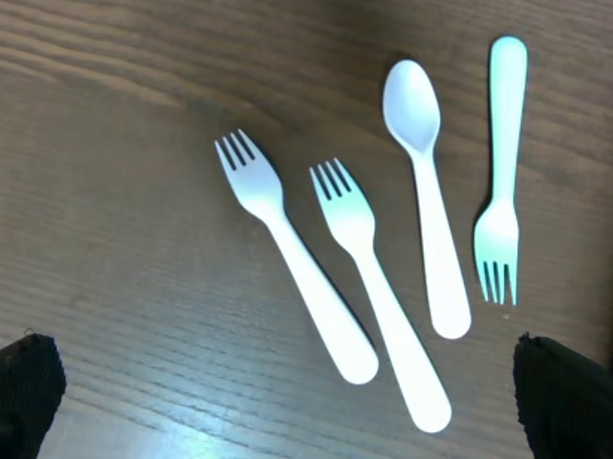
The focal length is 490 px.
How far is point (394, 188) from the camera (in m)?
0.285
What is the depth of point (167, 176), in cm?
28.4
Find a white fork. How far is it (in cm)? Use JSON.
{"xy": [495, 228], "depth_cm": 27.9}
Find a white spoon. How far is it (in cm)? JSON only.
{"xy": [413, 115], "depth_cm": 28.6}
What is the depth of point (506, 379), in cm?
27.1
